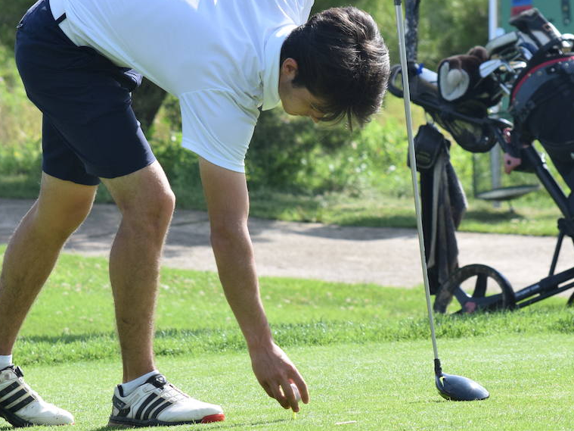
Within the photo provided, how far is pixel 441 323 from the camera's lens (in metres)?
13.1

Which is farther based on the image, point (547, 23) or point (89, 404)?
point (547, 23)

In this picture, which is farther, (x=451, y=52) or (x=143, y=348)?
(x=451, y=52)

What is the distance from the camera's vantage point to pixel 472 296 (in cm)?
1493

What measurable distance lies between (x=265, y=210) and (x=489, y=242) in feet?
11.0

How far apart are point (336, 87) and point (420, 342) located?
5.23 metres

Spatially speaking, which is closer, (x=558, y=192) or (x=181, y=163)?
(x=558, y=192)

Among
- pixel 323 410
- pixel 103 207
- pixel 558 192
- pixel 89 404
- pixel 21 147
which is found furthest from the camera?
pixel 21 147

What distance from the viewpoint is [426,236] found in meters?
15.8

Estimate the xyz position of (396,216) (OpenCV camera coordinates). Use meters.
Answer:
(1.06, 0.01, 26.07)

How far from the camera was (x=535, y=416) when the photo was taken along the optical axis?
23.3ft

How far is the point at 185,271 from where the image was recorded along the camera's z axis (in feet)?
66.1

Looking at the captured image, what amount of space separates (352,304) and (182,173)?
9.57 metres

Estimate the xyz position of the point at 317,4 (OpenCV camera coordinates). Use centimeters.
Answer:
(31, -216, 2759)

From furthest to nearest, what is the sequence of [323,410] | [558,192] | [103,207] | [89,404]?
1. [103,207]
2. [558,192]
3. [89,404]
4. [323,410]

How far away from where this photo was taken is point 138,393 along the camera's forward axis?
807cm

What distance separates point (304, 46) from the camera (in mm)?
7235

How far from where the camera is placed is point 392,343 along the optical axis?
1248cm

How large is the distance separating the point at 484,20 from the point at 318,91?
27.9 metres

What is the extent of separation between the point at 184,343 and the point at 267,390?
222 inches

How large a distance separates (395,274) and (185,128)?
46.1ft

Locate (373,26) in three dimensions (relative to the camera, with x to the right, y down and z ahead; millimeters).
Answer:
(239, -518, 7396)

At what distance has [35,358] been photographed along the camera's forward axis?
12639 millimetres
